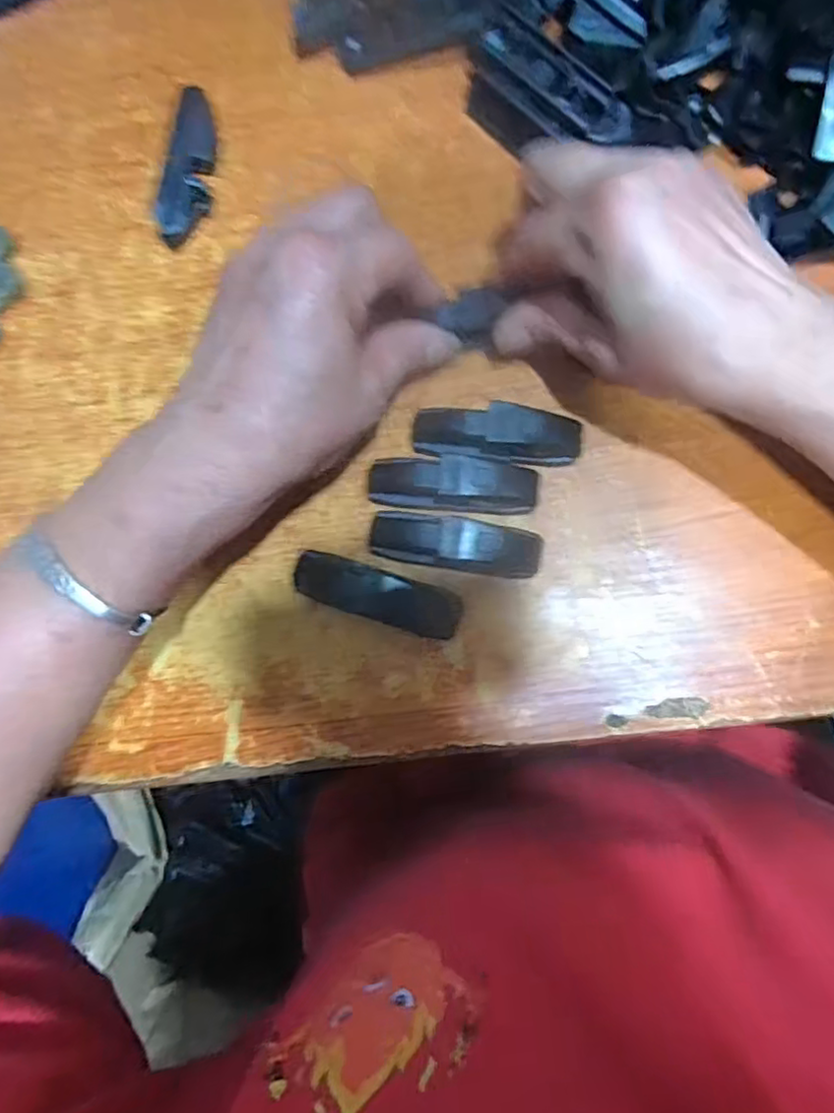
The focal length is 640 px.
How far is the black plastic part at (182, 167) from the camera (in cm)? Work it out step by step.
Opposite edges: (204, 92), (169, 247)
Physical size: about 7.5 cm
Size in the image = sqrt((204 - 169)^2 + (247 - 92)^2) = 159 px
Depth = focal length * physical size / size in the image = 640 * 7.5 / 159 = 30.2 cm
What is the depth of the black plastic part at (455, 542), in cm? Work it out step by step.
Opposite edges: (370, 529), (542, 556)
Physical size: about 7.4 cm
Size in the image = sqrt((542 - 370)^2 + (556 - 529)^2) = 174 px
Depth = focal length * physical size / size in the image = 640 * 7.4 / 174 = 27.2 cm
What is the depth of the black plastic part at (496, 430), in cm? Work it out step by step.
Opposite edges: (413, 422), (582, 441)
Physical size: about 7.4 cm
Size in the image = sqrt((582 - 413)^2 + (441 - 422)^2) = 170 px
Depth = focal length * physical size / size in the image = 640 * 7.4 / 170 = 27.9 cm
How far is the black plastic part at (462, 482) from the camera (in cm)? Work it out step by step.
Opposite edges: (367, 477), (538, 489)
Physical size: about 7.4 cm
Size in the image = sqrt((538 - 367)^2 + (489 - 477)^2) = 171 px
Depth = focal length * physical size / size in the image = 640 * 7.4 / 171 = 27.7 cm
